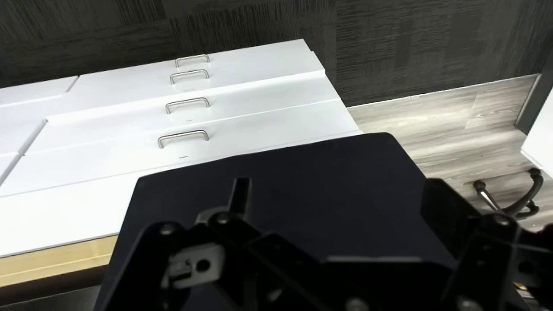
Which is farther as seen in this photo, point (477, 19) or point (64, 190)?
point (477, 19)

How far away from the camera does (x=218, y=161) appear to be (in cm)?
38.6

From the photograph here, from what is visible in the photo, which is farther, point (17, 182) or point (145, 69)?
point (145, 69)

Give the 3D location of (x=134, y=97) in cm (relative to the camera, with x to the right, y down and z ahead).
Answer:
(-41.7, -17.3, 92.0)

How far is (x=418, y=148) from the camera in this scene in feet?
5.784

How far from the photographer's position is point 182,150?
704mm

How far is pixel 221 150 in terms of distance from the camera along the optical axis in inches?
27.13

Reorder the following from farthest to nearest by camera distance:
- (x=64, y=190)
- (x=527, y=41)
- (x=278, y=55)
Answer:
(x=527, y=41)
(x=278, y=55)
(x=64, y=190)

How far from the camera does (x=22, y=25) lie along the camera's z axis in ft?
3.576

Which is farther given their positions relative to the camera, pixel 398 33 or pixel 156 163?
pixel 398 33

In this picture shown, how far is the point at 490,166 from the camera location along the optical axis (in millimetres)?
1970

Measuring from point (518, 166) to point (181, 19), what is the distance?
6.991 ft

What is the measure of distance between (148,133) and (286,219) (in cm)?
59.0

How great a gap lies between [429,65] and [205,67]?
3.332 ft

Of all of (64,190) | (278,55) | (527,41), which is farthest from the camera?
(527,41)

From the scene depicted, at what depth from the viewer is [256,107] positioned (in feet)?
2.690

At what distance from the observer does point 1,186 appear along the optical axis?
0.667 meters

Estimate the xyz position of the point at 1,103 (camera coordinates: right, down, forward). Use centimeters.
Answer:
(-87.3, -17.0, 100.3)

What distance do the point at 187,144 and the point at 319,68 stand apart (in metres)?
0.459

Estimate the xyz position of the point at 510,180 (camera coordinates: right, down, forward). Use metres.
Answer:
(1.539, 0.155, 2.096)

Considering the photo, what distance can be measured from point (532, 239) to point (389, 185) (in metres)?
0.209

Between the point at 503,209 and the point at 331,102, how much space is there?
86.43 inches

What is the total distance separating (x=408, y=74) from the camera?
4.766 feet
